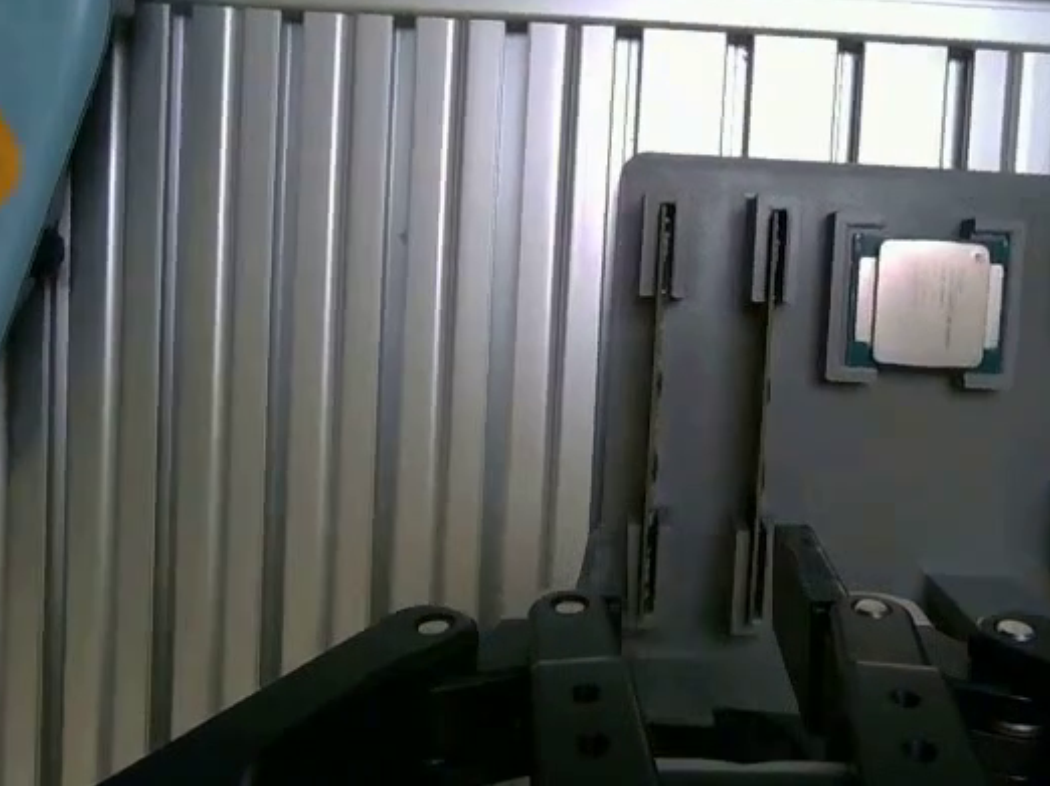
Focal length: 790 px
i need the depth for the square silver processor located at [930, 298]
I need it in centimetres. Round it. Estimated at 26 cm.
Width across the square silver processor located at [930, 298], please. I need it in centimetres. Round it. It's about 4 cm across.
